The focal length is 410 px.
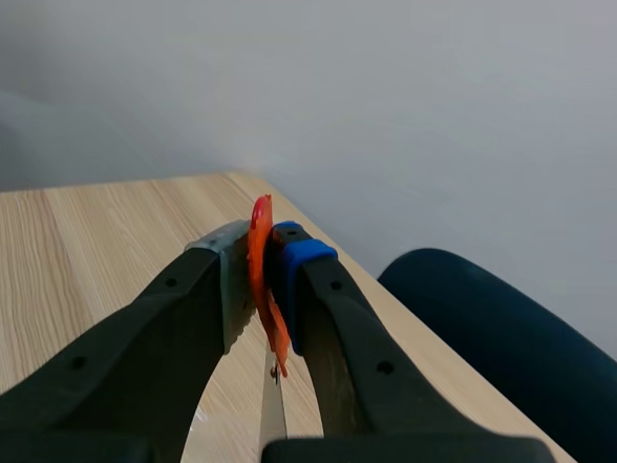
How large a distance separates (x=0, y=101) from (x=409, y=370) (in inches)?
37.78

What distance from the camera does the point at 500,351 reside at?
0.567 metres

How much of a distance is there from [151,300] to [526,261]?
106.9cm

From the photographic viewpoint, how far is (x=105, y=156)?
832 mm

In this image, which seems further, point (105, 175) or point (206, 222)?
point (105, 175)

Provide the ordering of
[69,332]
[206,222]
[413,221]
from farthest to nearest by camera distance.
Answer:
[413,221]
[206,222]
[69,332]

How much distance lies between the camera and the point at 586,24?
0.697m

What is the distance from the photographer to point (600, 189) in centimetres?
88.1

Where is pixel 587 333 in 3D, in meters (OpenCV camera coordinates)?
(0.767, 0.280, 1.128)

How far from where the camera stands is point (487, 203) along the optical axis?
90.0 cm

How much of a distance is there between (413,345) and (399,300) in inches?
3.93

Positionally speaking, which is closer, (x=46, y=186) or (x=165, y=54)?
(x=165, y=54)

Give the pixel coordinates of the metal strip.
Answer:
[273, 422]

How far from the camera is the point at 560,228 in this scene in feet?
3.078

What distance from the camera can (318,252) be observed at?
10.2 cm

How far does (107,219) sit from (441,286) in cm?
51.4

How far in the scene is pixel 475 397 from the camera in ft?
1.654

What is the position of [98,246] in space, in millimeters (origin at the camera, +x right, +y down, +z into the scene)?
(-293, 20, 566)
